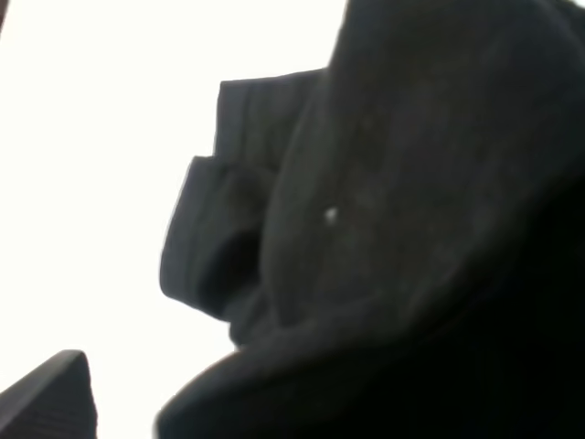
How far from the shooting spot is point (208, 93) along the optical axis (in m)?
0.287

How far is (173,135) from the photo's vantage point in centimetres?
30.6

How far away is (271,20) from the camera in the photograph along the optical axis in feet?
0.841

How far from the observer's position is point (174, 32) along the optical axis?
317 mm

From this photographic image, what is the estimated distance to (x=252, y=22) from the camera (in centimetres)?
26.8

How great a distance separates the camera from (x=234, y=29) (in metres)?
0.277

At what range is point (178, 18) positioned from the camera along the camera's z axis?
1.032 feet

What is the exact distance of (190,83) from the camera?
30.0 centimetres
